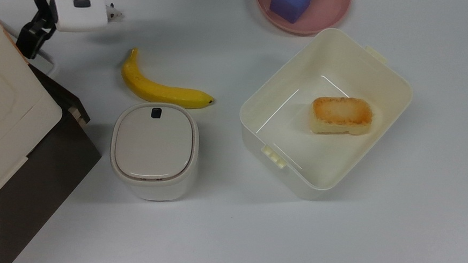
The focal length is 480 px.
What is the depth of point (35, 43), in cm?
69.0
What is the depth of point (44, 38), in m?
0.72
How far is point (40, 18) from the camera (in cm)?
69.5
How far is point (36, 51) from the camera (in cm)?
74.7
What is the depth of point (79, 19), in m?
0.61
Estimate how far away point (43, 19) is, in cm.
68.9
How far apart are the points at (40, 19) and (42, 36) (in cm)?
3.6
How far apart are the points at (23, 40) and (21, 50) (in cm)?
2.6
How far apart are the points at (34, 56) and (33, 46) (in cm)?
7.3
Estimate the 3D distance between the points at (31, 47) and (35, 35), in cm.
2.7
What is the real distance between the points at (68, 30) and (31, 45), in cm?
11.2
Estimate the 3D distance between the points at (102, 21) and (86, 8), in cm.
2.7
